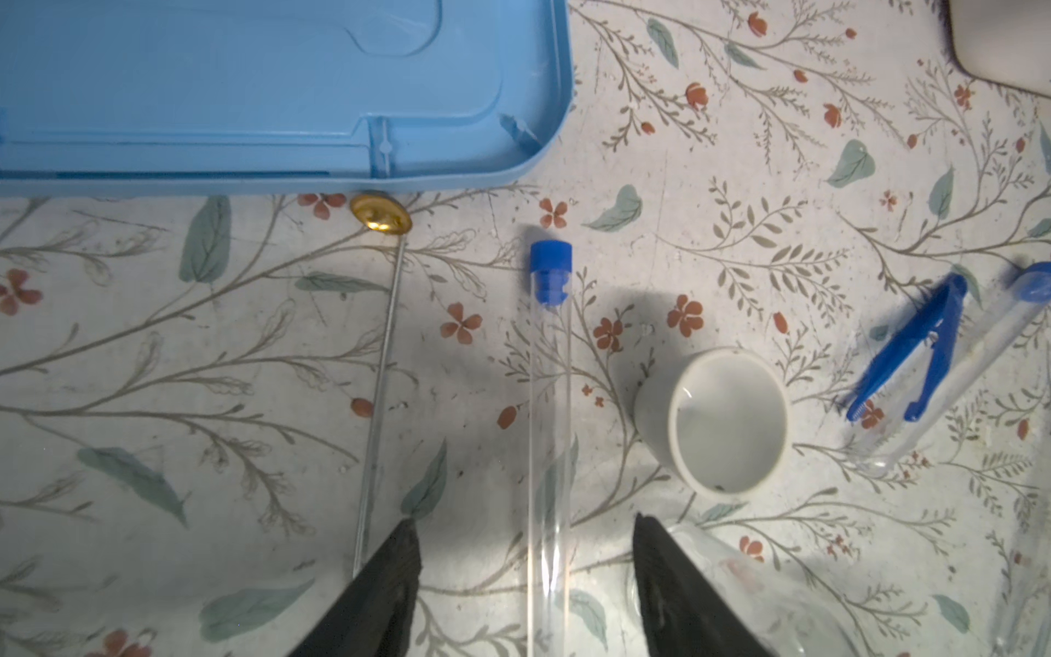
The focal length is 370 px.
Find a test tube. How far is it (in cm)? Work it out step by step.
Location: (552, 459)
Endpoints: (529, 448), (572, 448)
Apparent span = 572 - 529 = 43 px
Physical span ≈ 1.6 cm
Depth = focal length * physical span / apparent span = 370 * 1.6 / 43 = 13.8 cm
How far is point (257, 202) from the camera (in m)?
0.123
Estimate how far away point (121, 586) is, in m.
0.107
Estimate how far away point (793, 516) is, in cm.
15.9
